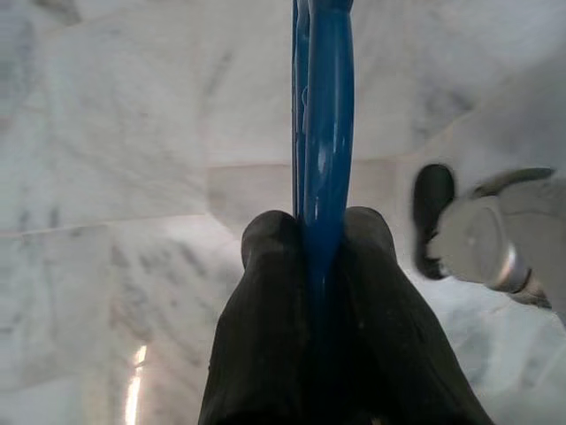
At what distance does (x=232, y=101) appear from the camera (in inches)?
24.43

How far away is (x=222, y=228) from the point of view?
2.137ft

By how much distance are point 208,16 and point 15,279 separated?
68.6cm

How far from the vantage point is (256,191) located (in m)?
0.63

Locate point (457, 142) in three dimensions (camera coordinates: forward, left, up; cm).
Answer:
(57.3, -28.7, 12.2)

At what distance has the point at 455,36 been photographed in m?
0.55

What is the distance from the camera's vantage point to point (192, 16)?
0.61 m

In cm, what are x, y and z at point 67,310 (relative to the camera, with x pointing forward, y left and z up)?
(74.6, 46.0, -20.0)

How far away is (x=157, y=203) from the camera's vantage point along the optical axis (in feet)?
2.18

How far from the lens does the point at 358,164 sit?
597mm

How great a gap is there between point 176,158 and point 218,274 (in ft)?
0.75

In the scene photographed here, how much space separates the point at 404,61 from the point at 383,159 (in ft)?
0.53

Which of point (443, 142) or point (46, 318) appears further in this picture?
point (46, 318)

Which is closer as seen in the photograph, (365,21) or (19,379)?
(365,21)

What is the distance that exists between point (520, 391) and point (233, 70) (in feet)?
2.51

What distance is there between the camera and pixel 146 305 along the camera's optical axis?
698 mm

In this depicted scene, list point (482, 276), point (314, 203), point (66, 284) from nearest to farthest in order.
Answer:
point (314, 203) → point (482, 276) → point (66, 284)
